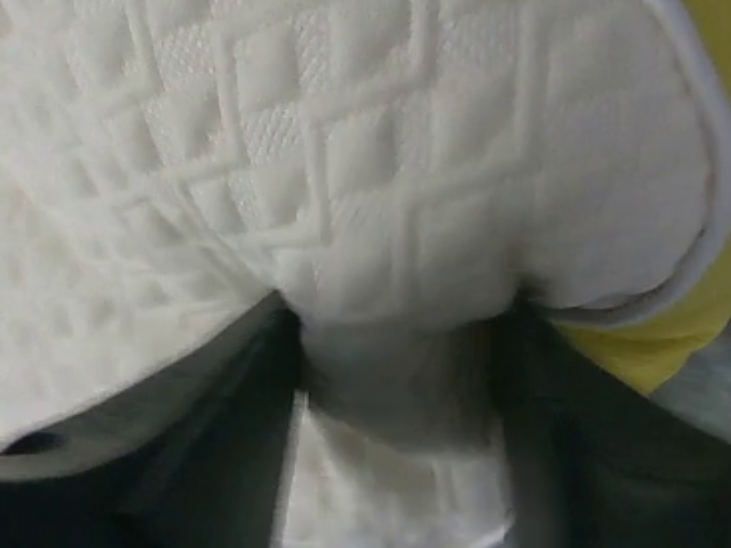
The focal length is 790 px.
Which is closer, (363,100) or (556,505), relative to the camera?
(556,505)

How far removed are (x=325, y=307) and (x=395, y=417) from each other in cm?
2.8

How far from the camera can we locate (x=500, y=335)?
12.7cm

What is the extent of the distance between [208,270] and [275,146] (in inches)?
1.51

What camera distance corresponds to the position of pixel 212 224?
0.130 m

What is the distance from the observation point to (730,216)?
104 mm

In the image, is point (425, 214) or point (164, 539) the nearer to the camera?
point (164, 539)

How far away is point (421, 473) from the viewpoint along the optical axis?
15.0cm

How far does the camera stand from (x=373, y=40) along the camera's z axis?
0.100m

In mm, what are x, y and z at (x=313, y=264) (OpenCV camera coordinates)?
(-8, -2, 121)

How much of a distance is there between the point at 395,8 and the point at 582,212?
0.038 meters

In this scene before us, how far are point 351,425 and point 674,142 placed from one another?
0.079 metres

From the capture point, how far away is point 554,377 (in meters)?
0.096

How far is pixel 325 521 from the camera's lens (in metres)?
0.162

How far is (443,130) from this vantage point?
103 millimetres

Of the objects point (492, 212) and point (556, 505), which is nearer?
point (556, 505)

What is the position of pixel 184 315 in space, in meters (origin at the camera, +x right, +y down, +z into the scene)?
(-0.035, 0.008, 0.158)
